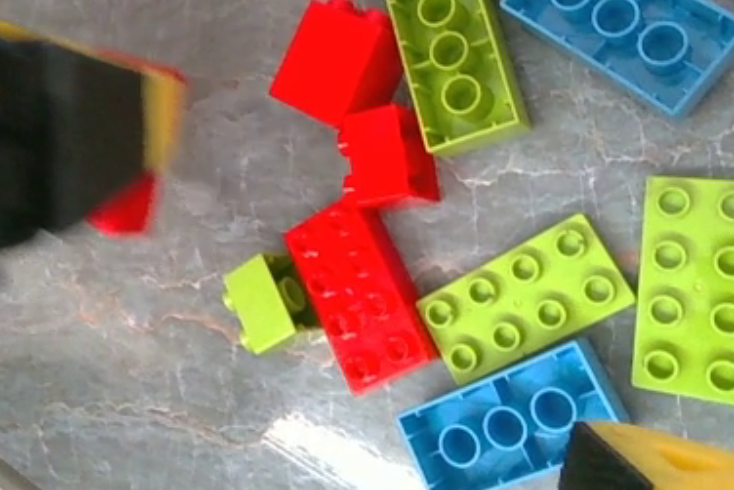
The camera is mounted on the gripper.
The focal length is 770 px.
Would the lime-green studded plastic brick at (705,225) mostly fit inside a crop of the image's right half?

yes

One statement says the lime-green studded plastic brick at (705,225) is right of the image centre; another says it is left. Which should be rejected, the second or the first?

the second

